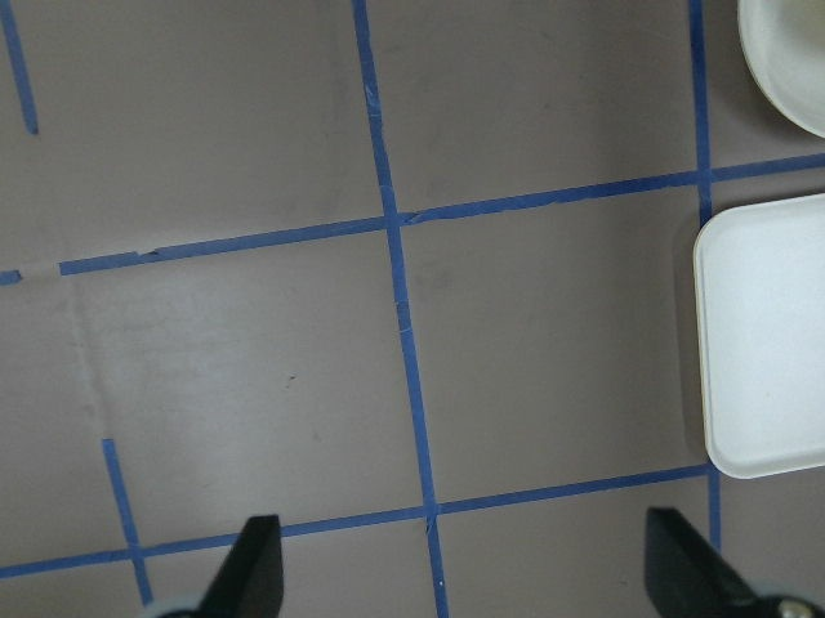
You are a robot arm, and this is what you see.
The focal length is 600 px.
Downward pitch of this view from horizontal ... 78°
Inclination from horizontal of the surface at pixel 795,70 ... 4°
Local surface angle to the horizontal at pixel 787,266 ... 0°
